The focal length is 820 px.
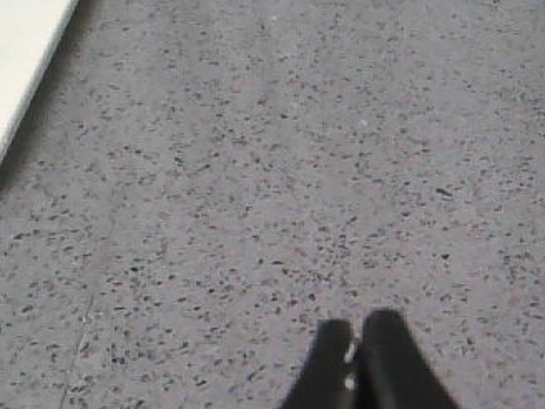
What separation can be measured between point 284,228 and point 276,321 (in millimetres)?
42

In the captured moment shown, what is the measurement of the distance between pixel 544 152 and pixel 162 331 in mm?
166

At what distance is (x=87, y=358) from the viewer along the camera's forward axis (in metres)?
0.263

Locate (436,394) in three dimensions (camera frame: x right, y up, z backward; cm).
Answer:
(1.8, -2.1, -9.0)

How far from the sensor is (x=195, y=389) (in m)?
0.253

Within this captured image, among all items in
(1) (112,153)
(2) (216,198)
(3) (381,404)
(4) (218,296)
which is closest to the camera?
(3) (381,404)

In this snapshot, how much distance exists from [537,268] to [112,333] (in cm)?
14.4

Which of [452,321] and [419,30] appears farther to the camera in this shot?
[419,30]

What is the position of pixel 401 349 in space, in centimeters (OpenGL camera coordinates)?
(1.6, -1.8, -10.1)

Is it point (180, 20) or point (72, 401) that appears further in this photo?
point (180, 20)

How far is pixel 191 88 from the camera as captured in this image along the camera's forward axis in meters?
0.364

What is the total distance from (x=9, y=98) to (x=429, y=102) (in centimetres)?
17.9

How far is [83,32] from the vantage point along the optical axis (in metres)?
0.398

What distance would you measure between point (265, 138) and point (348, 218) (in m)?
0.057

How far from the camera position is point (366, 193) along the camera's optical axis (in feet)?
1.018

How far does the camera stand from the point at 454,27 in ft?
1.291

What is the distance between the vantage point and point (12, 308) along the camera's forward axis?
28.0 cm

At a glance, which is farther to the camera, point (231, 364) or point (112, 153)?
point (112, 153)

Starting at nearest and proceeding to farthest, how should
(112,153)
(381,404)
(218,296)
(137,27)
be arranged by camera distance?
(381,404) → (218,296) → (112,153) → (137,27)

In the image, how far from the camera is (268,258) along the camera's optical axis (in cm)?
28.9

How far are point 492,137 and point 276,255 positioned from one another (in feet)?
0.356

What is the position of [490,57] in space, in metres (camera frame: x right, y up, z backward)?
(0.102, 0.069, -0.373)

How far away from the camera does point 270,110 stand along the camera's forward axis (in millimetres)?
350
